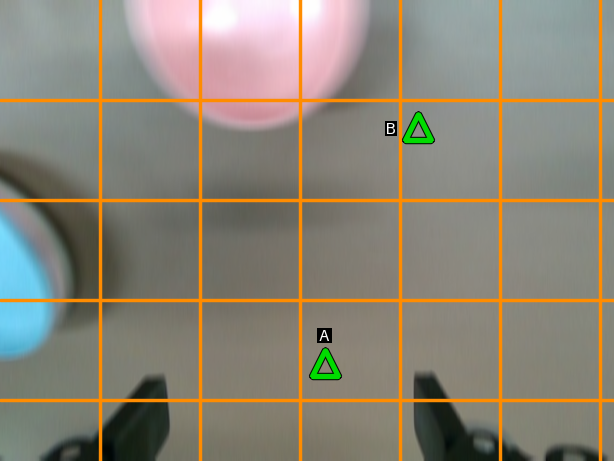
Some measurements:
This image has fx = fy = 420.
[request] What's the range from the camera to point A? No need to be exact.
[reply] 0.43 m
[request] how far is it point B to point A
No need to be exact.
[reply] 0.25 m
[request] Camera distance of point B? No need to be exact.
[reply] 0.31 m
